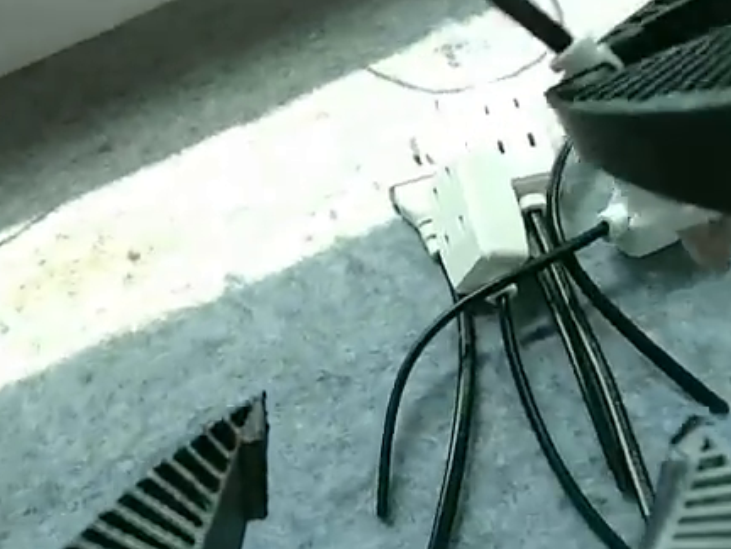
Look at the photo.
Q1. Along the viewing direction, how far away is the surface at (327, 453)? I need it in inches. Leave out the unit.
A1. 10.0

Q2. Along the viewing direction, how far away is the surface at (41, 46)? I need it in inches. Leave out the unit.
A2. 17.3

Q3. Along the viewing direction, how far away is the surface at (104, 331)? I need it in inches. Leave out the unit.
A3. 11.9

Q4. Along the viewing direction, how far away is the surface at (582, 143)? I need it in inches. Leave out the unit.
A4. 5.3

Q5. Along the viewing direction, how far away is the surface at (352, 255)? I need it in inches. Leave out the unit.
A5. 12.0

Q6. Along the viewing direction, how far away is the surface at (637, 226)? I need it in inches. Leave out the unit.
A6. 10.4

